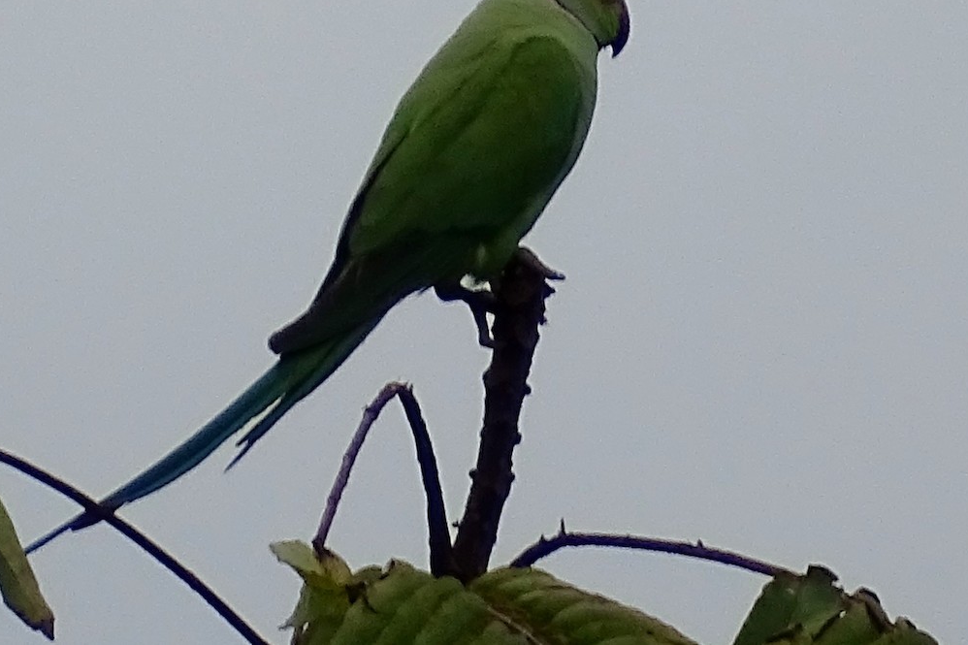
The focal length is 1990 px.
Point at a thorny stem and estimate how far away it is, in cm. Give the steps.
Location: (502, 407)
Edge pixels: (469, 580), (530, 251)
Size in the image = √((530 − 469)² + (580 − 251)²) = 335 px
Actual size ≈ 11.5 cm
Distance = focal length × actual size ÷ size in the image = 1990 × 11.5 ÷ 335 = 68.3 cm
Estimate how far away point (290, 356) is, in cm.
83.1
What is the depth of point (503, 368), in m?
0.697
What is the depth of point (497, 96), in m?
0.962
